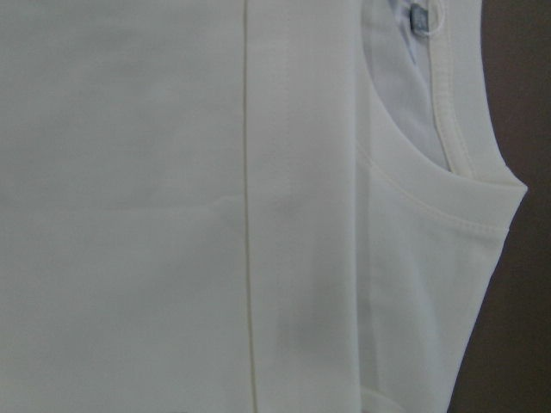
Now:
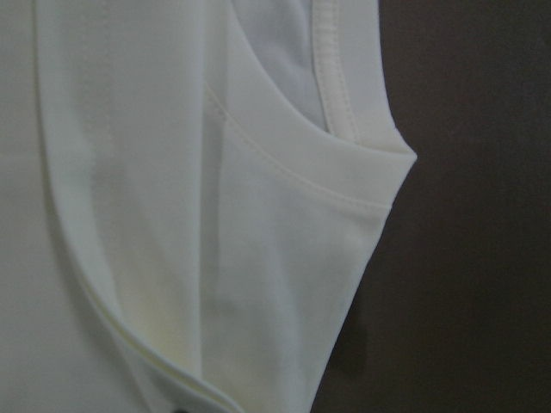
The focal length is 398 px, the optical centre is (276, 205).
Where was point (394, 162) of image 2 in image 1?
[508, 193]
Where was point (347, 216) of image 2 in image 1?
[471, 238]
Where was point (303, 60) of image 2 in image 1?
[427, 119]
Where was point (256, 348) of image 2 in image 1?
[402, 346]
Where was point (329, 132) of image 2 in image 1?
[451, 171]
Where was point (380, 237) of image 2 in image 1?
[500, 256]
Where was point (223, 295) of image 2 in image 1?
[374, 301]
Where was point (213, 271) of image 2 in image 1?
[366, 281]
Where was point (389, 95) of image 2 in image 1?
[498, 140]
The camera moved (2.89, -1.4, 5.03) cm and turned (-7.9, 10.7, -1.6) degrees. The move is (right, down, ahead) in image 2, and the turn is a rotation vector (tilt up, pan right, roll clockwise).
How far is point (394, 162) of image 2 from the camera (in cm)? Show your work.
Match in image 1: (508, 193)
Lens distortion: small
With the camera's turn undone = (508, 193) rotated by (7.9, -10.7, 1.6) degrees = (420, 146)
Disparity in x = 420 - 394 = 26 px
Pixels from centre = 420 - 276 = 144 px
Depth = (focal length * move right - pixels from centre * move ahead) / disparity = (398 * 2.89 - 144 * 5.03) / 26 = (1150.22 - 724.32) / 26 = 425.9 / 26 = 16.4 cm
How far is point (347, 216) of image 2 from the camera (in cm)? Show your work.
Match in image 1: (471, 238)
Lens distortion: small
With the camera's turn undone = (471, 238) rotated by (7.9, -10.7, 1.6) degrees = (385, 187)
Disparity in x = 385 - 347 = 38 px
Pixels from centre = 385 - 276 = 109 px
Depth = (focal length * move right - pixels from centre * move ahead) / disparity = (398 * 2.89 - 109 * 5.03) / 38 = (1150.22 - 548.27) / 38 = 601.95 / 38 = 15.8 cm
